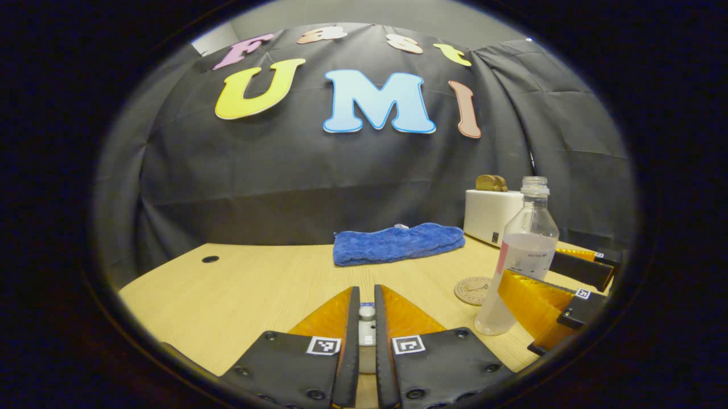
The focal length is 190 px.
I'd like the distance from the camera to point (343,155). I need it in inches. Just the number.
22.1
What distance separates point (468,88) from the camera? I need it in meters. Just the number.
0.591
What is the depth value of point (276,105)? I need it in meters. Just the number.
0.487
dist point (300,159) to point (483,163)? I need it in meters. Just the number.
0.748
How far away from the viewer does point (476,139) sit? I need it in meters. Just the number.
0.631
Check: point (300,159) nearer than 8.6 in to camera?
No
